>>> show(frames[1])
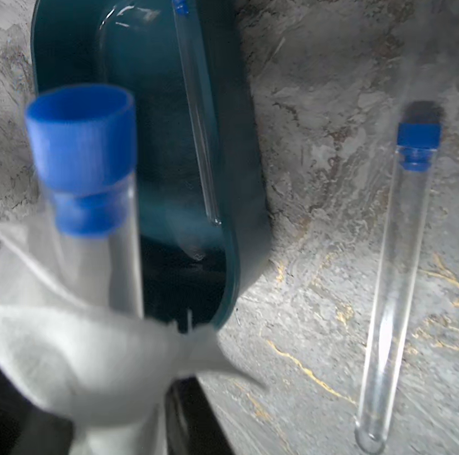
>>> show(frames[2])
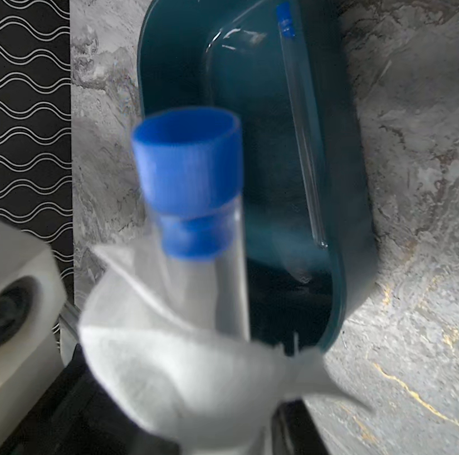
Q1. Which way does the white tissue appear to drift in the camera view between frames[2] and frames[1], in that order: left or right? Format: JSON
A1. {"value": "left"}

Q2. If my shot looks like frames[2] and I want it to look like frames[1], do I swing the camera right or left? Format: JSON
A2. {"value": "right"}

